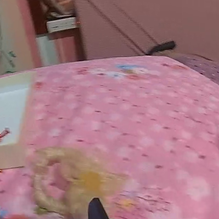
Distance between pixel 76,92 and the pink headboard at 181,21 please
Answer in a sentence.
The distance separating pixel 76,92 and the pink headboard at 181,21 is roughly 38 in.
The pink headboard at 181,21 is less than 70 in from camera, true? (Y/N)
Y.
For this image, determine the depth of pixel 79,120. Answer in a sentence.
From the lens, pixel 79,120 is about 11 in away.
